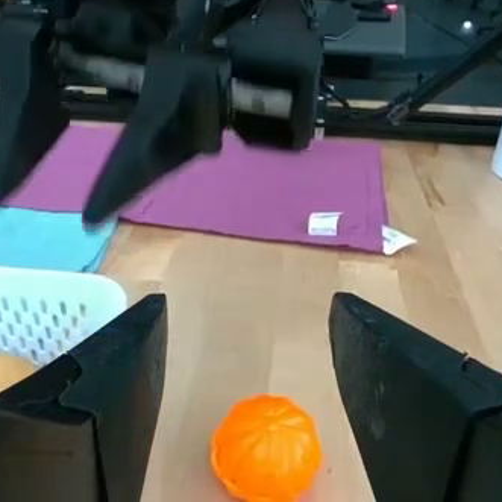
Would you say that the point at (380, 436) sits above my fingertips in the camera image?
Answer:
No
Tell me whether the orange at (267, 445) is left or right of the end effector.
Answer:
Right
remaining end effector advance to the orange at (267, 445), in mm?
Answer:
85 millimeters
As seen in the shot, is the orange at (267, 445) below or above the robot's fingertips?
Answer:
Below
